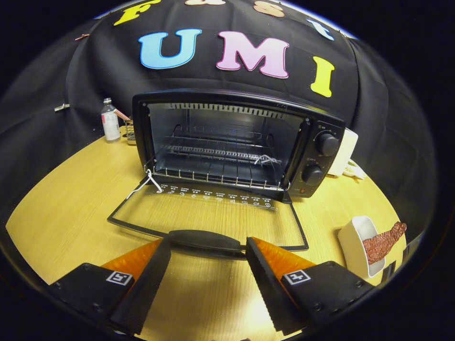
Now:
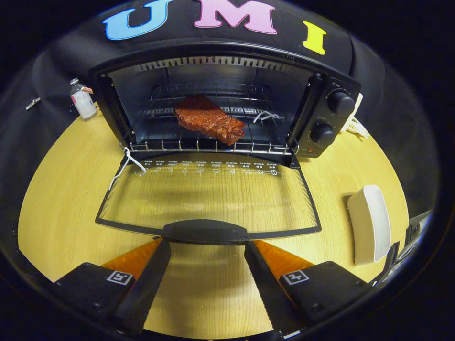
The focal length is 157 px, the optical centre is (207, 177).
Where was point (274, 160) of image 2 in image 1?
[269, 195]
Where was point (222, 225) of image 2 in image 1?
[218, 238]
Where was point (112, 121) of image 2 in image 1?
[141, 145]
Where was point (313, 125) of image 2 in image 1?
[303, 166]
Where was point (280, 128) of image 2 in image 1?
[277, 170]
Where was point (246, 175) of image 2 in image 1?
[244, 206]
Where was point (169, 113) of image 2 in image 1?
[186, 151]
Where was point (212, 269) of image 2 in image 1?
[203, 281]
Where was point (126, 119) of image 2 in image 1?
[152, 147]
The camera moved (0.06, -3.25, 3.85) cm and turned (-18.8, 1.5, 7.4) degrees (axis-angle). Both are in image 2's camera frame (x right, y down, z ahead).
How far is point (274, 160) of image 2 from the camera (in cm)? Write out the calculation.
Match in image 1: (269, 195)
Lens distortion: too large to triangulate
Depth by eye ≈ 20.9 cm
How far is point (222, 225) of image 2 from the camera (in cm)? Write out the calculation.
Match in image 1: (218, 238)
Lens distortion: too large to triangulate
Depth by eye ≈ 14.3 cm
